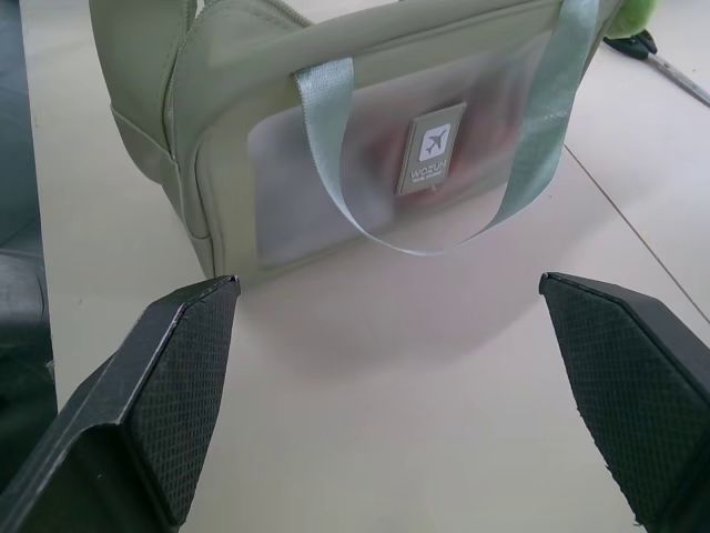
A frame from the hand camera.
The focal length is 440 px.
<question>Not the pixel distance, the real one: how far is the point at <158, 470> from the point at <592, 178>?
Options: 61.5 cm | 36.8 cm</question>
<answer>36.8 cm</answer>
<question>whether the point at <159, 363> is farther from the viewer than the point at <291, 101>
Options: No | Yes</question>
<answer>No</answer>
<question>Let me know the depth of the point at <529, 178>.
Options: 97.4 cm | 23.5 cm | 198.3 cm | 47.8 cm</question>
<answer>23.5 cm</answer>
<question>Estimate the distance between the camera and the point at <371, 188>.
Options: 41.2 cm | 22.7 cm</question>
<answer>22.7 cm</answer>
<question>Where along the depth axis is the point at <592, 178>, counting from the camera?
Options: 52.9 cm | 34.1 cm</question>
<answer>34.1 cm</answer>
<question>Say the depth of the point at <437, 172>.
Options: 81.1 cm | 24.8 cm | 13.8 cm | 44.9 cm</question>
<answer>24.8 cm</answer>
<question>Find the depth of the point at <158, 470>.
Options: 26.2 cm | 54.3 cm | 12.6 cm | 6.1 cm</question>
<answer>6.1 cm</answer>
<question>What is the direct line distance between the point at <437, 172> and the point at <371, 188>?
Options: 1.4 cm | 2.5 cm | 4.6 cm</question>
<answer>4.6 cm</answer>
